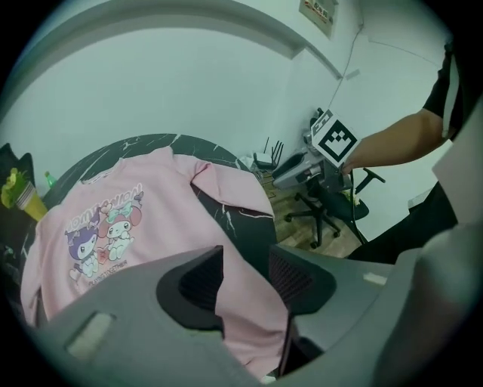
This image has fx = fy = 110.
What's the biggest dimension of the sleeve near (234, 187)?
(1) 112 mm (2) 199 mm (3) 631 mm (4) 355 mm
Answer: 2
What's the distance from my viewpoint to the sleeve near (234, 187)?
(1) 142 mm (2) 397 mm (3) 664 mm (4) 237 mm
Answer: 4
